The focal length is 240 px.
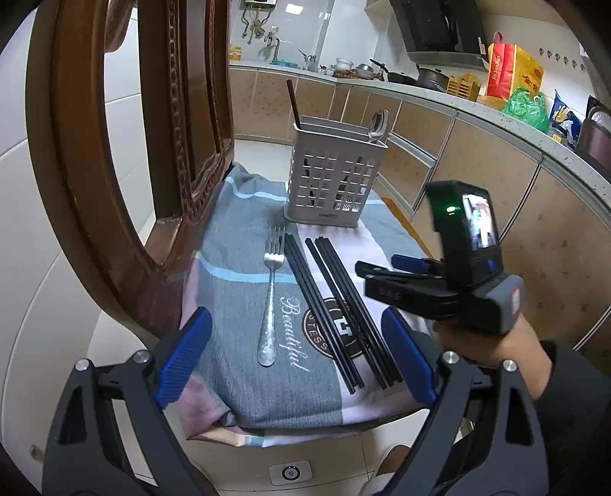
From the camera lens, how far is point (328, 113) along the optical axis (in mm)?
2016

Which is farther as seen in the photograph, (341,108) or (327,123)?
(341,108)

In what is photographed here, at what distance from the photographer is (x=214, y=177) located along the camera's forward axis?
30.0cm

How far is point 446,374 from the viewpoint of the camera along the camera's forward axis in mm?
61

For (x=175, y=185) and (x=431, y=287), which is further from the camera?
(x=175, y=185)

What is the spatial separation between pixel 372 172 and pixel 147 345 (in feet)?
1.216

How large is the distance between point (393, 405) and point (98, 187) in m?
0.287

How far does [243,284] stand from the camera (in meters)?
0.274

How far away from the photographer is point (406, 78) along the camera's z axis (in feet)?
3.997

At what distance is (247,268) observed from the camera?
29.6 centimetres

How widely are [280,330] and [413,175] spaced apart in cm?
92.6

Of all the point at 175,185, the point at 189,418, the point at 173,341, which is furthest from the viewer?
the point at 175,185

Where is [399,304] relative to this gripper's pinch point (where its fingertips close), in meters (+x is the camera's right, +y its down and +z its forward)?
(0.081, 0.011, 0.036)

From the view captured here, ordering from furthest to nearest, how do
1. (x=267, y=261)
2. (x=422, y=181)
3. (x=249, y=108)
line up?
(x=249, y=108), (x=422, y=181), (x=267, y=261)

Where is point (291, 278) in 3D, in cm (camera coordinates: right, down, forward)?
(-0.5, 4.1, 29.8)

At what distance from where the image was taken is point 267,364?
20.1 centimetres

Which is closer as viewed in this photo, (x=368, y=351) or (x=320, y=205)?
(x=368, y=351)

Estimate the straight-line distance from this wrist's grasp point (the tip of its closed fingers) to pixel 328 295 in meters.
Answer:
0.160

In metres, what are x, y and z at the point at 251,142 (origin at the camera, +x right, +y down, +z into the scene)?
(-0.423, -1.004, 2.095)

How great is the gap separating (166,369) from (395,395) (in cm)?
22.2

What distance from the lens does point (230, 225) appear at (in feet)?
1.165

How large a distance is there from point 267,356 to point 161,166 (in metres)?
0.200

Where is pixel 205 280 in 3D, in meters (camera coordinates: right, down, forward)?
(-0.098, 0.038, 0.242)

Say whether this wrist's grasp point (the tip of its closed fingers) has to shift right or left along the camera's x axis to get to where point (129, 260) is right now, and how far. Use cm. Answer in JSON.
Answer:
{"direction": "left", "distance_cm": 9.3}

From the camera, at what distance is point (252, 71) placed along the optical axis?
167.3cm

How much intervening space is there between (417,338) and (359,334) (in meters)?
0.171

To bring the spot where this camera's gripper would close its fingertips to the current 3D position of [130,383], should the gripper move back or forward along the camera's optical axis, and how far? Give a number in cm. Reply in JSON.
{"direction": "back", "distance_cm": 7.8}
